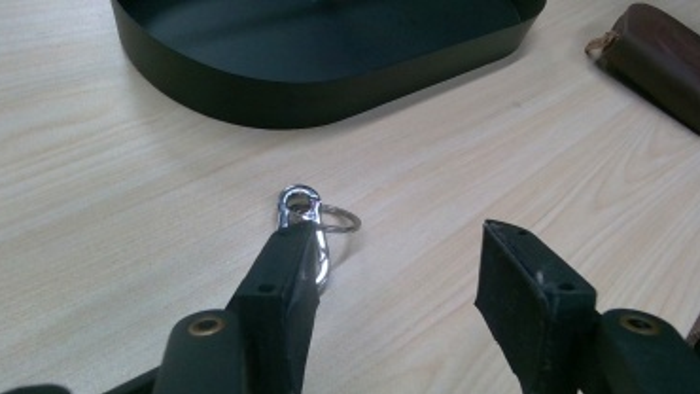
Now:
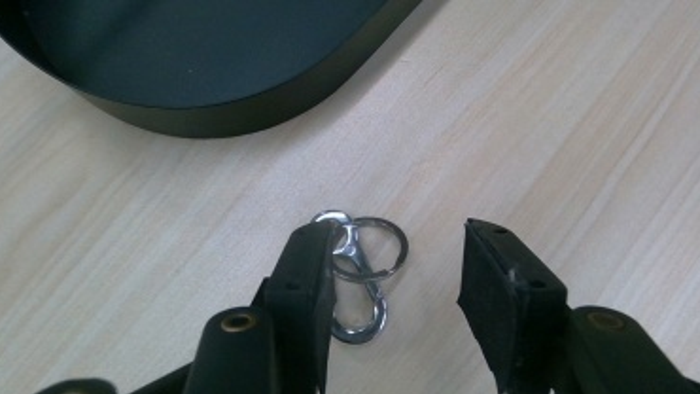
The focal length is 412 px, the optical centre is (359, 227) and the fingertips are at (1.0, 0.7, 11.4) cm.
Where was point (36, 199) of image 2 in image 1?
[55, 113]
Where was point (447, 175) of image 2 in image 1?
[400, 198]
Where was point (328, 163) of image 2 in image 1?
[308, 164]
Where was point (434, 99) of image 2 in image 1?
[400, 150]
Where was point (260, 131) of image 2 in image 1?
[262, 129]
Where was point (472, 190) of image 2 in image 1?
[417, 214]
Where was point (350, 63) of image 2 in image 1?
[345, 110]
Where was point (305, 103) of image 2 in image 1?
[303, 121]
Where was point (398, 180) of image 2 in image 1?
[360, 191]
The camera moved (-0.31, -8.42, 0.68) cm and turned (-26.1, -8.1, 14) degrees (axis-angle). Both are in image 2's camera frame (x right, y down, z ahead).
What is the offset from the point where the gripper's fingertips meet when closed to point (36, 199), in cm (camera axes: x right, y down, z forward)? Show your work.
Same point in image 1: (55, 113)
Lens distortion: small
Corrected for the turn = (55, 113) rotated by (26.1, 8.1, -14) degrees = (42, -18)
Shift in y = -18 - 199 = -217 px
Pixels from centre = -18 - 227 = -245 px
Depth = (focal length * move down - pixels from centre * move ahead) / shift = (412 * (-8.42) - (-245) * 0.68) / (-217) = (-3469.04 - (-166.6)) / (-217) = -3302.44 / (-217) = 15.2 cm
Right of the camera: about -12.1 cm
Down from the camera: about -1.0 cm
From the fingertips = (right, down, depth) - fingertips = (-12.1, -1.0, 15.2) - (1.0, 0.7, 11.4) = (-13.1, -1.7, 3.8) cm
Is that point where the fingertips would close? no
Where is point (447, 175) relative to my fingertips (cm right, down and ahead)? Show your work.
Same point in image 1: (400, 198)
Lens distortion: small
Corrected for the turn = (400, 198) rotated by (26.1, 8.1, -14) degrees = (436, -34)
Shift in y = -34 - 175 = -209 px
Pixels from centre = -34 - 227 = -261 px
Depth = (focal length * move down - pixels from centre * move ahead) / shift = (412 * (-8.42) - (-261) * 0.68) / (-209) = (-3469.04 - (-177.48)) / (-209) = -3291.56 / (-209) = 15.7 cm
Right of the camera = (x - centre x) * depth / focal length = (447 - 359) * 15.7 / 412 = 3.4 cm
Down from the camera = (y - centre y) * depth / focal length = (175 - 227) * 15.7 / 412 = -2.0 cm
From the fingertips = (right, down, depth) - fingertips = (3.4, -2.0, 15.7) - (1.0, 0.7, 11.4) = (2.4, -2.7, 4.3) cm
Is that point where the fingertips would close? no
